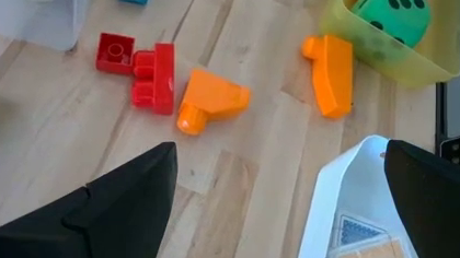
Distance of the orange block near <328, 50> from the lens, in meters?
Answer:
0.422 m from the camera.
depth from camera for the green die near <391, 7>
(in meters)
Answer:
That's 0.419 m.
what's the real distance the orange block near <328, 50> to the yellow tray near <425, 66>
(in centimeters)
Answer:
It comes to 12.9 cm.
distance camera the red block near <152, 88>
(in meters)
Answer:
Maybe 0.330 m.
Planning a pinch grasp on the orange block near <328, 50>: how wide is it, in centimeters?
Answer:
Looks like 4.6 cm.
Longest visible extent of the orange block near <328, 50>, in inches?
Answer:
Looks like 3.9 in.
